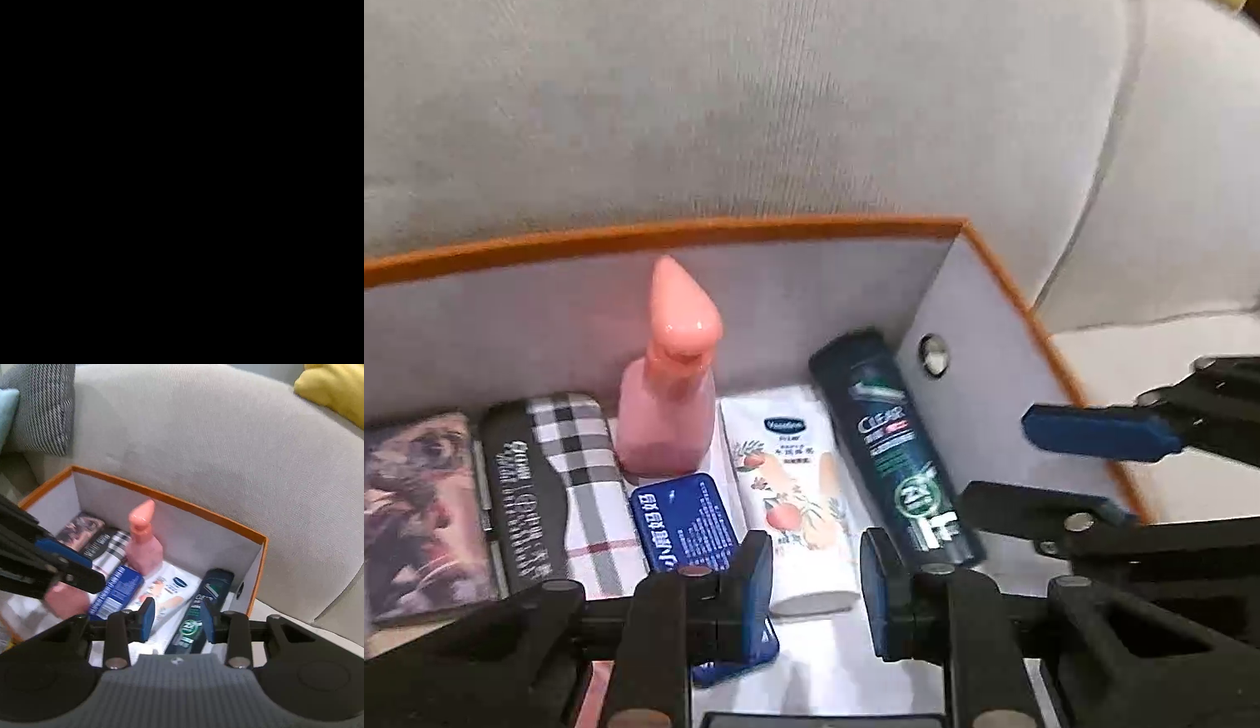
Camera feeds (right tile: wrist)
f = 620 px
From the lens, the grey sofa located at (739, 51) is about 0.23 m away.
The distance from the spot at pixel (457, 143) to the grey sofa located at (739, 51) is 0.11 m.
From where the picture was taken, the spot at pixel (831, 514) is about 0.28 m away.
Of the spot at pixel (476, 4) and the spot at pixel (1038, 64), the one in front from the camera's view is the spot at pixel (476, 4).
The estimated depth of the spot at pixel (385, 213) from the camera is 0.19 m.
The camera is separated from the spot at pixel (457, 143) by 0.19 m.
